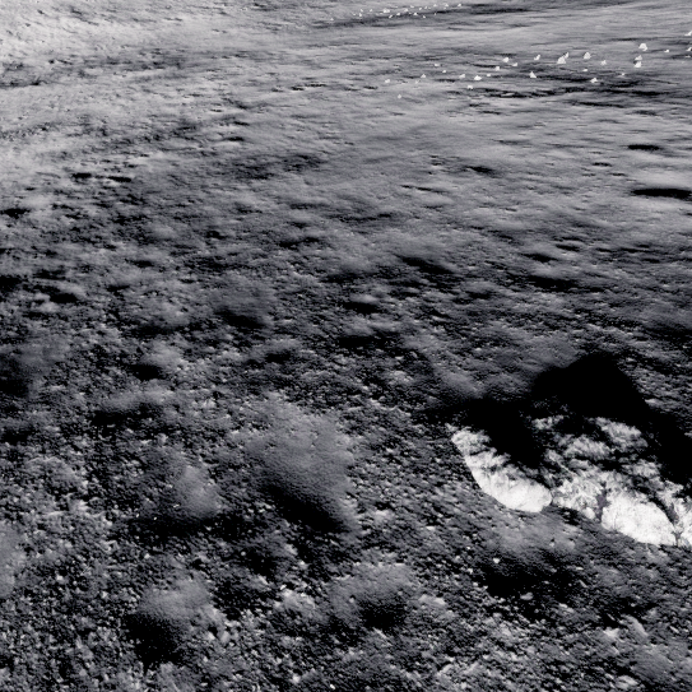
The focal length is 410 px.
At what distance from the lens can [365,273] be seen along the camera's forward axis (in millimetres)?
8884

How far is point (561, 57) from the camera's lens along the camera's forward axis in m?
20.5

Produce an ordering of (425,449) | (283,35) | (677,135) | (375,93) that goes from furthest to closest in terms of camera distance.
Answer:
(283,35) > (375,93) > (677,135) > (425,449)

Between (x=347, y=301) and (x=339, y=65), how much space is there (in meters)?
22.5

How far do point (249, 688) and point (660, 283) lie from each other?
915cm

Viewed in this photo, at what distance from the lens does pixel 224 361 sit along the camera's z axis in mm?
7051

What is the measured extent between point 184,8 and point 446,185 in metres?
48.6

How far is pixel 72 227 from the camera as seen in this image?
471 inches

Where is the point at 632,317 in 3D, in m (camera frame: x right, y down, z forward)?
(4.94, -0.49, 7.30)

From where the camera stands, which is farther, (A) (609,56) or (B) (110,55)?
(B) (110,55)

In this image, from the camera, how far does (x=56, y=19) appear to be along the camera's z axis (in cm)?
3940

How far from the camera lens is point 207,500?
516 cm

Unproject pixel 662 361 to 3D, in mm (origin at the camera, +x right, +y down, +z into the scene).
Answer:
(4812, 227, 6484)

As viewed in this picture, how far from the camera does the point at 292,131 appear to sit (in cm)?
1670

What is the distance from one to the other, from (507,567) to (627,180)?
11.5m

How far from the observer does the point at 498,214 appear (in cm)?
1054

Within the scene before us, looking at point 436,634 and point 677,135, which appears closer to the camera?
point 436,634

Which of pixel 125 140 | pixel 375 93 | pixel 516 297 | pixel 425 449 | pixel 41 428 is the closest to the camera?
pixel 425 449

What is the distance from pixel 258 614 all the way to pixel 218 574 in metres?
0.64

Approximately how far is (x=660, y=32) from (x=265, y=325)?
98.5 feet

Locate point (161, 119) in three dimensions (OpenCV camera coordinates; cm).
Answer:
(-929, -1136, 1973)

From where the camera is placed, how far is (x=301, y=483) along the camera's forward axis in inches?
207

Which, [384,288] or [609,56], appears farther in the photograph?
[609,56]
